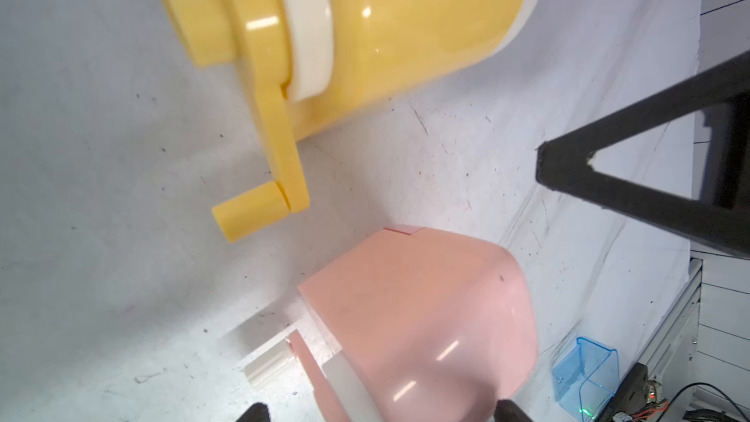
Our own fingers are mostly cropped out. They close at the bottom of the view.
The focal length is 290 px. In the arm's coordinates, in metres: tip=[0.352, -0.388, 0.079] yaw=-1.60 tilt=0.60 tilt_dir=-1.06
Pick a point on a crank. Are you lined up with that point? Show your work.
Crank: at (268, 365)
Spot straight below the gripper: (365, 411)
Error right in the image ≈ -0.020 m
Error up in the image ≈ -0.007 m, after correcting for the viewing angle (in raw pixels, the point is above the landing spot)
Image right, in the arm's axes = (cos(yaw), sin(yaw)) = (cos(-1.60), sin(-1.60)) = (-0.029, -1.000)
Image up, in the arm's axes = (-sin(yaw), cos(yaw)) = (1.000, -0.029)
Move = error right × image right + error up × image up = -0.020 × (-0.029, -1.000) + (-0.007) × (1.000, -0.029) = (-0.006, 0.020) m
Goal = tip + move = (0.352, -0.388) + (-0.006, 0.020) = (0.346, -0.368) m
Length of the move = √((-0.006)² + 0.020²) = 0.021 m
Lined up (within 0.02 m)? 0.021 ≥ 0.02, so no
